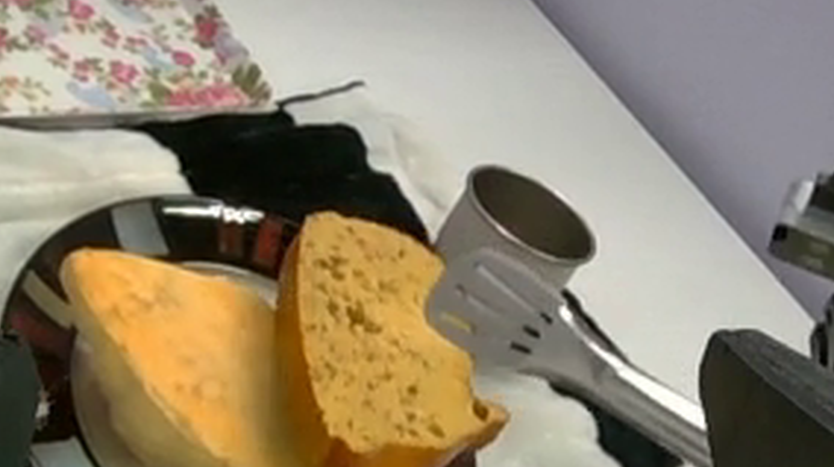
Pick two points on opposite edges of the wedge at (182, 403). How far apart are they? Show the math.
Real span ≈ 7.0 cm
Opposite edges: (117, 433), (277, 360)
Span in the image = √((277 − 117)² + (433 − 360)²) = 176 px
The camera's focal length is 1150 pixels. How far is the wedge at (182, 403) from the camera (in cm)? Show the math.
Depth = focal length × real span ÷ span in the image = 1150 × 7.0 ÷ 176 = 45.7 cm
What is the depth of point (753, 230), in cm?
93.1
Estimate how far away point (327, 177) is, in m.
0.65
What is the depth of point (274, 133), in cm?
66.2
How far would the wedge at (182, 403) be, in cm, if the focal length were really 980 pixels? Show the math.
Depth = focal length × real span ÷ span in the image = 980 × 7.0 ÷ 176 = 39.0 cm
